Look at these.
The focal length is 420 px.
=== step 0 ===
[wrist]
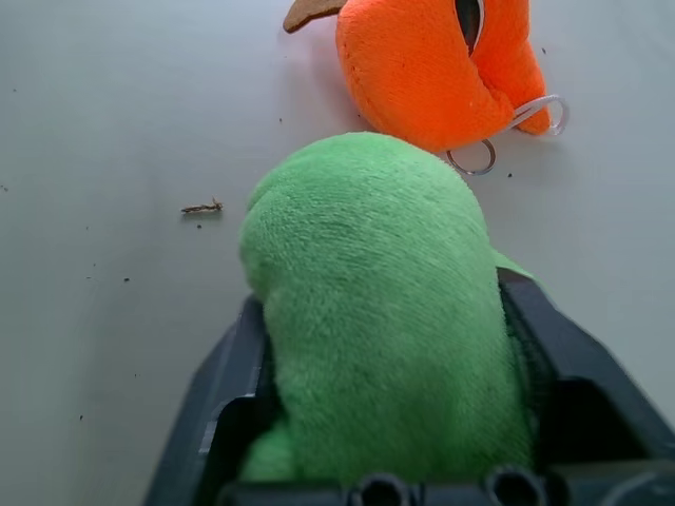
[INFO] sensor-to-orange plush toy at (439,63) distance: 5.7 inches
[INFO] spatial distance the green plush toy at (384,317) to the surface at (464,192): 1.4 inches
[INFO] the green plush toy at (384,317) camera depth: 2.6 inches
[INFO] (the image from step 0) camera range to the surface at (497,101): 6.2 inches
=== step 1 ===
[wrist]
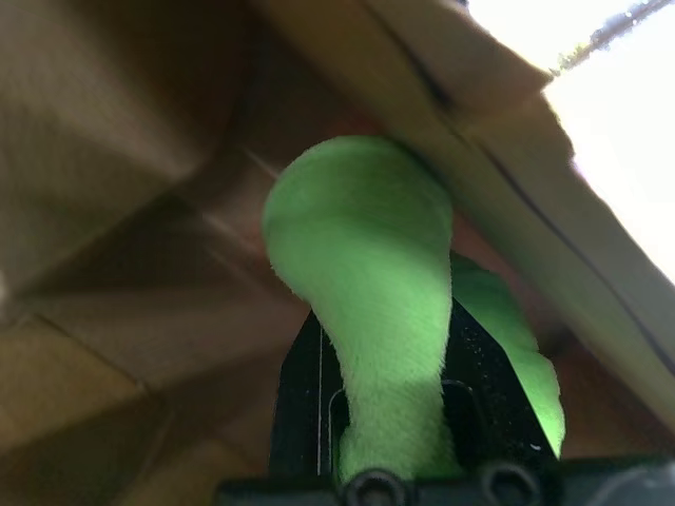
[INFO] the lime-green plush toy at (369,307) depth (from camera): 2.4 inches
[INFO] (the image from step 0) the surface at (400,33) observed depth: 5.5 inches
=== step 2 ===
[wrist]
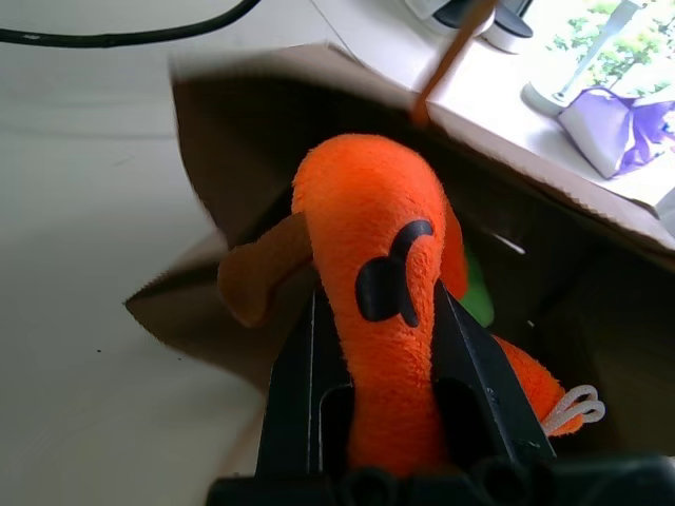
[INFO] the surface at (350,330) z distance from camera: 2.6 inches
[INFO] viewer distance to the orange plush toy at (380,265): 2.7 inches
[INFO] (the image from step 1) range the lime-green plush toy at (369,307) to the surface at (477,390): 0.8 inches
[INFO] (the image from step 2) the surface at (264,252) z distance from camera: 3.6 inches
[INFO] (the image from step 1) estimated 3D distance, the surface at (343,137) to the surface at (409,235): 1.1 inches
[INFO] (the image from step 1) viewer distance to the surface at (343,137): 3.3 inches
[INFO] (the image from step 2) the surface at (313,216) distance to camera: 3.0 inches
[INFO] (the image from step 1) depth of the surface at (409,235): 2.7 inches
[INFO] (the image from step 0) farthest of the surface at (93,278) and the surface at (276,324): the surface at (93,278)
